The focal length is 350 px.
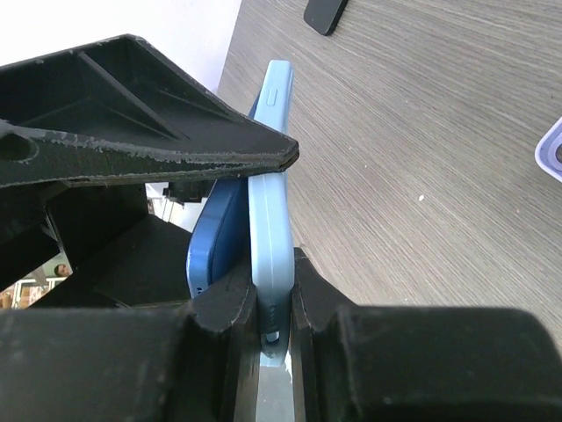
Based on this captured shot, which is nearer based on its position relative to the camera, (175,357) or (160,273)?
(175,357)

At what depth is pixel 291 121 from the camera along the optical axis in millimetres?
508

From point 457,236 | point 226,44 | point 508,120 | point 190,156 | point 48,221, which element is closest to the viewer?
point 190,156

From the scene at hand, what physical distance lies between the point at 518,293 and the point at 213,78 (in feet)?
2.54

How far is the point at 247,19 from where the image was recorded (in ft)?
2.14

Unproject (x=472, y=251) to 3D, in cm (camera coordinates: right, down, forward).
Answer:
(15.2, 3.2, 27.2)

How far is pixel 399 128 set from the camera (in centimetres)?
33.7

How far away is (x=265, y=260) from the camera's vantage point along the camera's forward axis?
94 millimetres

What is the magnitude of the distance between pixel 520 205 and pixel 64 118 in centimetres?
27.6

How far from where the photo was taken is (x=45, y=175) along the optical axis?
3.81 inches

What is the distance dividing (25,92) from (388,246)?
312 mm

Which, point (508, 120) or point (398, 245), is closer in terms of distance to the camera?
point (508, 120)

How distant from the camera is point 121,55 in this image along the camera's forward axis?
127mm

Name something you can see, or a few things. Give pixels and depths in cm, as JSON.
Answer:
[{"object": "phone case", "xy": [270, 229], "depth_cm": 9.9}]

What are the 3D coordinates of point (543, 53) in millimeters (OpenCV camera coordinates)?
(179, -108, 234)

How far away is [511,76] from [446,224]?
12.1 centimetres

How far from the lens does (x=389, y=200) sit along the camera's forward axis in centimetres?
34.5

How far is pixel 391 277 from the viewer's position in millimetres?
340
